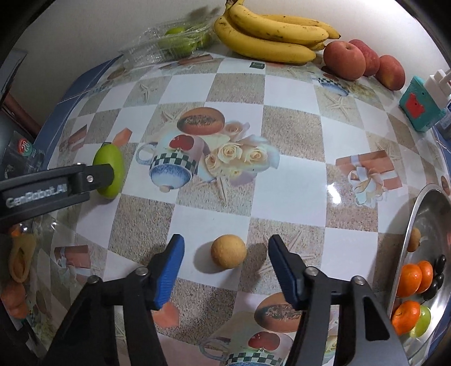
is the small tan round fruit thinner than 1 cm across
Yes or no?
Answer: no
